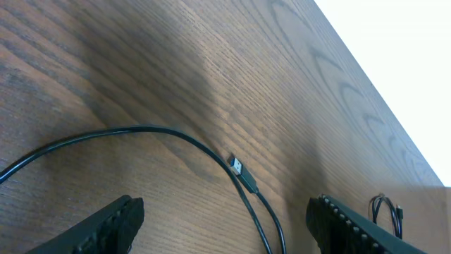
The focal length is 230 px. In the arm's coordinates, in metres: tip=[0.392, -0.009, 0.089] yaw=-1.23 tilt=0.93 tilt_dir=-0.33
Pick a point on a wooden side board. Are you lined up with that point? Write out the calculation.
Wooden side board: at (237, 71)
Spot straight below the gripper: (141, 194)
Error right in the picture: about 0.092 m
Error up in the picture: about 0.127 m
Picture right, in the arm's axes = (cos(yaw), sin(yaw)) = (cos(-1.23), sin(-1.23)) = (0.334, -0.942)
Picture up, in the arm's axes = (-sin(yaw), cos(yaw)) = (0.942, 0.334)
Move = error right * picture right + error up * picture up = 0.092 * (0.334, -0.942) + 0.127 * (0.942, 0.334) = (0.150, -0.044) m
Target = tip + move = (0.392, -0.009) + (0.150, -0.044) = (0.542, -0.053) m
Length of the move = sqrt(0.150^2 + (-0.044)^2) = 0.156 m
Lined up (within 0.02 m)? 0.156 >= 0.02, so no
